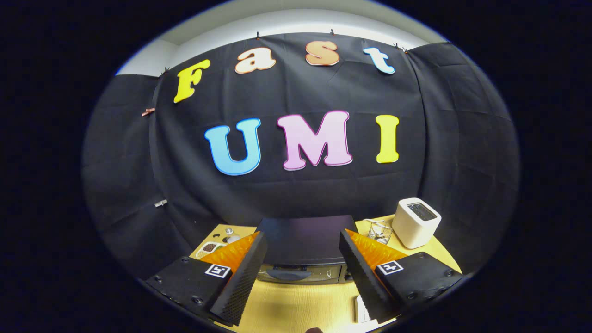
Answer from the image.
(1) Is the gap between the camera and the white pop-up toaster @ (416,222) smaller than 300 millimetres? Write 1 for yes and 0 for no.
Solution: 0
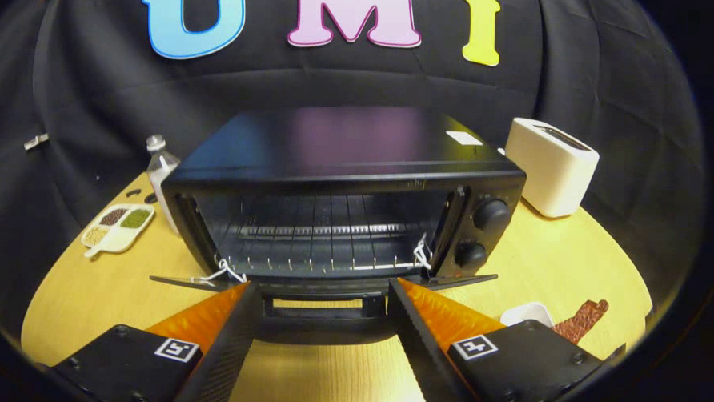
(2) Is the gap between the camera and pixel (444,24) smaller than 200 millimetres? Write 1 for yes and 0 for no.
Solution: 0
